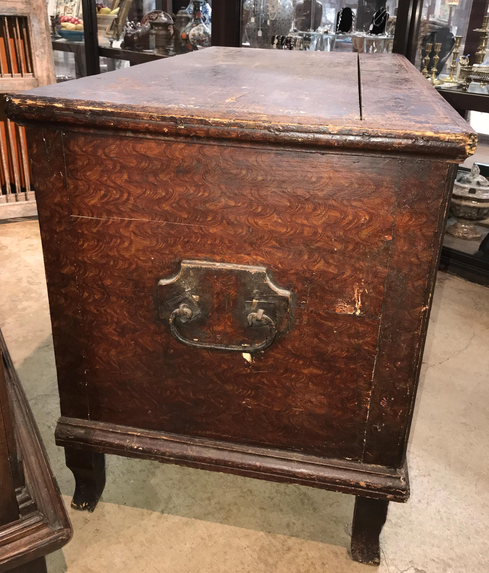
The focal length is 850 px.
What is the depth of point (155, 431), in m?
1.380
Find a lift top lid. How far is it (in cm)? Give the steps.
Location: (265, 102)
Edges: (14, 95), (471, 129)
Apparent size = √((471 - 14)² + (129 - 95)²) = 458 px
Actual size ≈ 67.2 cm
Depth = focal length · actual size / apparent size = 850 · 67.2 / 458 = 124.7 cm
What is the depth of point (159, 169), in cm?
122.1
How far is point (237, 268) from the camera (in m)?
1.253
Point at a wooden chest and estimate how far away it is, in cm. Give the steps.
Location: (243, 264)
Edges: (215, 47), (356, 557)
Apparent size = √((356 - 215)² + (557 - 47)²) = 529 px
Actual size ≈ 79.3 cm
Depth = focal length · actual size / apparent size = 850 · 79.3 / 529 = 127.4 cm
